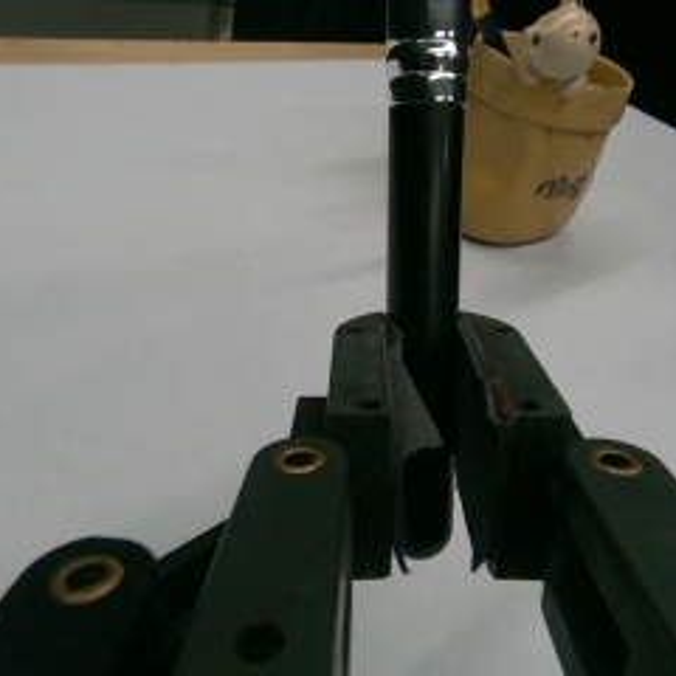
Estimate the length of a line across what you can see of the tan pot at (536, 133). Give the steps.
Actual size ~ 7.2 cm
Edges: (532, 239), (550, 83)
Size in the image = sqrt((550 - 532)**2 + (239 - 83)**2) = 157 px
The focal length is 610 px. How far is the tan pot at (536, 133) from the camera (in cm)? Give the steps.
Distance from the camera = focal length * actual size / size in the image = 610 * 7.2 / 157 = 28.0 cm
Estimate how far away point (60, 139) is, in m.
0.277
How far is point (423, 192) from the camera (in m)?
0.085
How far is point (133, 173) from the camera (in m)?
0.270
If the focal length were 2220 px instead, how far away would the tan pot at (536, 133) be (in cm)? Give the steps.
Distance from the camera = focal length * actual size / size in the image = 2220 * 7.2 / 157 = 101.8 cm
